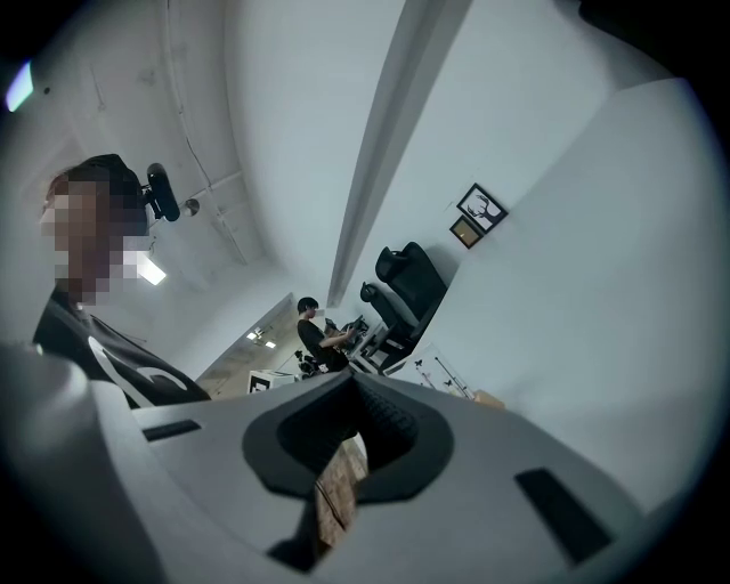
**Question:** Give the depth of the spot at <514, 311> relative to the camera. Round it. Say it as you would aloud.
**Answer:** twenty-five centimetres

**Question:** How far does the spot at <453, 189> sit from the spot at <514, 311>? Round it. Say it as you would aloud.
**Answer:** sixty-seven centimetres

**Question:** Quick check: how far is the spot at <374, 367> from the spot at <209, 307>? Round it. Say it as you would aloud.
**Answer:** two hundred sixty-two centimetres

